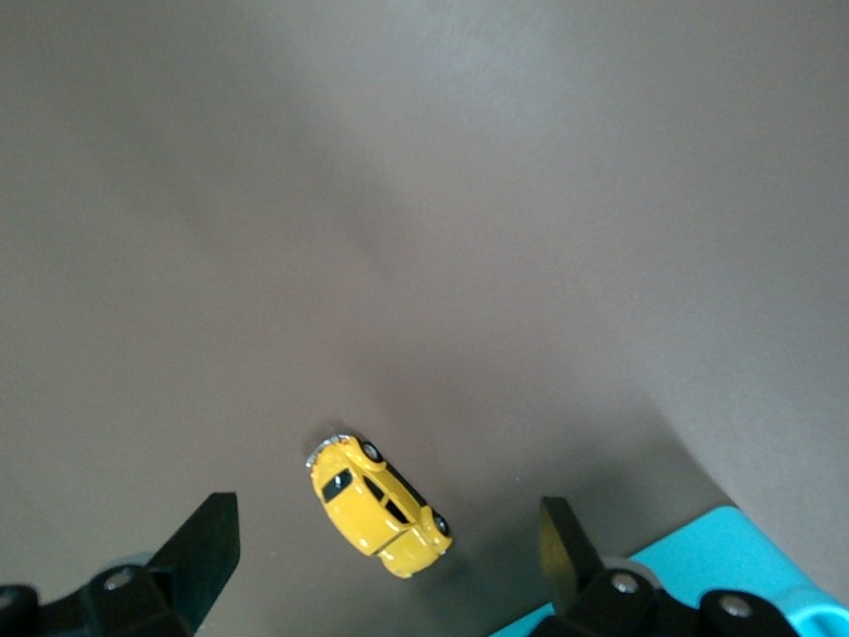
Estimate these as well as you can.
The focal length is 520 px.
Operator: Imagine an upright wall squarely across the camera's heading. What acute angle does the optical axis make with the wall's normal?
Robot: 76°
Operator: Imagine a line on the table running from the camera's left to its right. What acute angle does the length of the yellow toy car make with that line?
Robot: 48°
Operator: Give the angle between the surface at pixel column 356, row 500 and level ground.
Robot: 9°
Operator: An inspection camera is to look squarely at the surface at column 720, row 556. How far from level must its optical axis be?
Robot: 4°
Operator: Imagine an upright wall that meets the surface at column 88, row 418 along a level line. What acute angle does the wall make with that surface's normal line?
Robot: 0°
